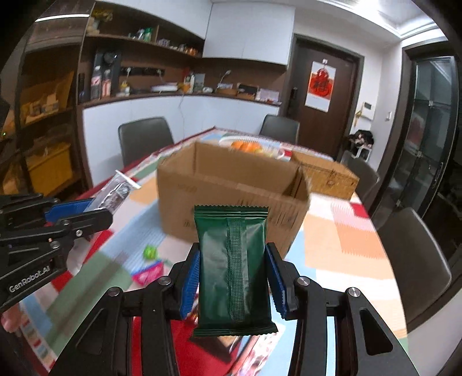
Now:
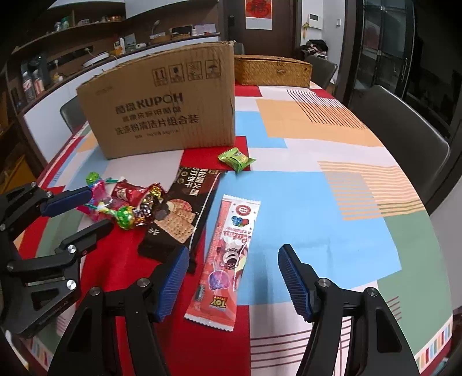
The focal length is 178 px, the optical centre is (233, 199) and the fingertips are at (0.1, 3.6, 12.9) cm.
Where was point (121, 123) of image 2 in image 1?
[192, 219]
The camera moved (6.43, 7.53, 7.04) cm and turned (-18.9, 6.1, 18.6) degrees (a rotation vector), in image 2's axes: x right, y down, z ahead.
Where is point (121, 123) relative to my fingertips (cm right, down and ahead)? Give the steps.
Same point in image 1: (192, 219)
Lens distortion: too large to triangulate
Estimated depth ≈ 20.1 cm
Right of the camera ≈ -16.0 cm
Down from the camera ≈ -10.8 cm
Offset = (right, down, depth) - fingertips = (-16.0, -10.8, 20.1) - (0.1, 3.6, 12.9) = (-16.1, -14.4, 7.2) cm
If I closed now, would that point be between the fingertips? no
